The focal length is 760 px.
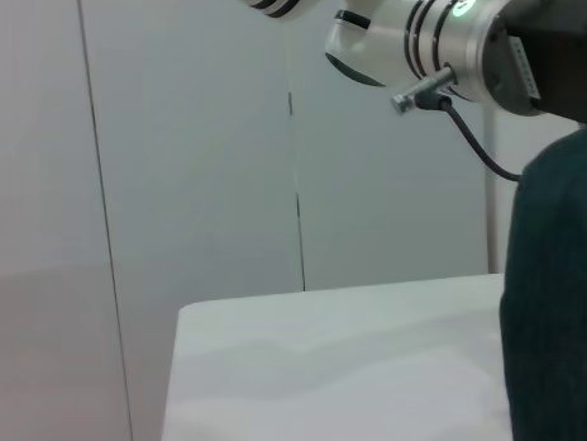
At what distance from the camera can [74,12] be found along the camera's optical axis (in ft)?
4.538

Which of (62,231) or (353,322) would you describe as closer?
(353,322)

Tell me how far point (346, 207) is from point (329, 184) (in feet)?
0.177

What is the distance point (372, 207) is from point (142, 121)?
18.05 inches

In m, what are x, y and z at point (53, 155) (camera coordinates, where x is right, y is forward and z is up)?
(-0.442, 1.433, 0.121)

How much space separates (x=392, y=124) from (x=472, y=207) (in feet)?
0.717

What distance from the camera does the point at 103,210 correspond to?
1.458 m

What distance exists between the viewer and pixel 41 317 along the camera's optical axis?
1498 millimetres

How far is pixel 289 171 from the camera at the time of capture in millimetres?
1440

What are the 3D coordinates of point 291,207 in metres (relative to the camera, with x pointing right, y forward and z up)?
(-0.004, 1.453, 0.025)

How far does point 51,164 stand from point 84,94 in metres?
0.144

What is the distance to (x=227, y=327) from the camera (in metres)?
0.710

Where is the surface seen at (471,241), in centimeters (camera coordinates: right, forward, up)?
(34.0, 145.6, -4.0)

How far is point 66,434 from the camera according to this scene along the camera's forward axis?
5.089 ft

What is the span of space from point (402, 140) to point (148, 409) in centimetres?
73.0

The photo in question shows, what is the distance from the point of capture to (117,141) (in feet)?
4.693

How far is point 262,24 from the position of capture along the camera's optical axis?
4.559 ft

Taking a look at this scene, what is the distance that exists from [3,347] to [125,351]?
0.233 meters

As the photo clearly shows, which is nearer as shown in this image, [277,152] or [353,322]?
[353,322]

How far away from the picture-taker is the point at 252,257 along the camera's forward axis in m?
1.473

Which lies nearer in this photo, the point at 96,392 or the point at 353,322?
the point at 353,322
